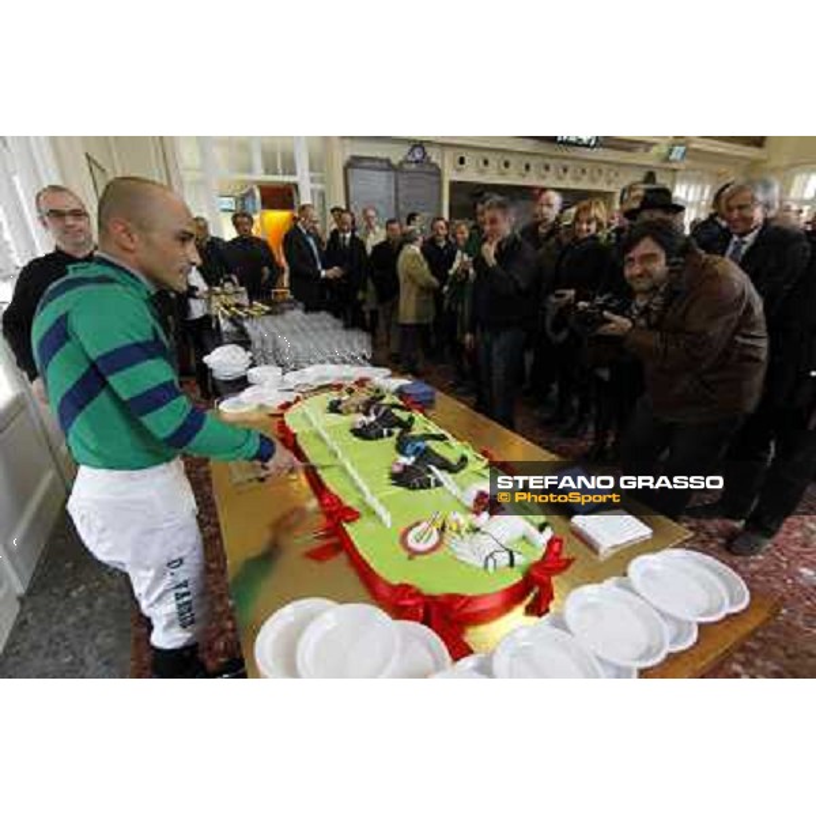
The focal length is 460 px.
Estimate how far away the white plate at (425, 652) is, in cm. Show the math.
Endpoints: (395, 660), (452, 660)
Actual span ≈ 9.9 cm
Apparent span = 452 − 395 = 57 px
Distance from the camera = focal length × actual span / apparent span = 460 × 9.9 / 57 = 79.9 cm
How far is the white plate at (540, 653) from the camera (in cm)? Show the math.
Endpoints: (491, 666), (601, 666)
Actual span ≈ 19.4 cm
Apparent span = 601 − 491 = 110 px
Distance from the camera = focal length × actual span / apparent span = 460 × 19.4 / 110 = 81.1 cm
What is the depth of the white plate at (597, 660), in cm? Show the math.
Endpoints: (546, 617), (632, 678)
Actual span ≈ 18.4 cm
Apparent span = √((632 − 546)² + (678 − 617)²) = 105 px
Distance from the camera = focal length × actual span / apparent span = 460 × 18.4 / 105 = 80.6 cm
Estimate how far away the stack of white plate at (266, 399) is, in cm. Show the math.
Endpoints: (241, 395), (297, 396)
Actual span ≈ 24.2 cm
Apparent span = √((297 − 241)² + (396 − 395)²) = 56 px
Distance from the camera = focal length × actual span / apparent span = 460 × 24.2 / 56 = 198.8 cm
